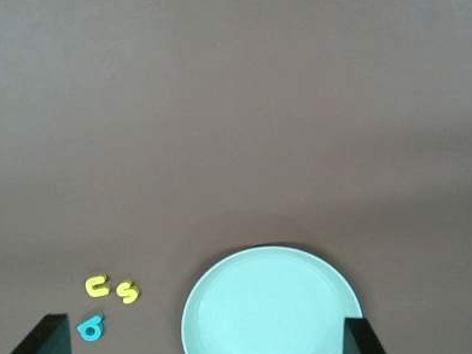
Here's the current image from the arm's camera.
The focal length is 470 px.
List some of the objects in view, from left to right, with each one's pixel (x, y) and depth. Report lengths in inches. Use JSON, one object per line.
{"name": "blue letter", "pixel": [92, 329], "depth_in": 21.1}
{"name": "yellow letter", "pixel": [97, 285], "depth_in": 20.7}
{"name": "yellow letter", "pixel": [127, 290], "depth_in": 20.6}

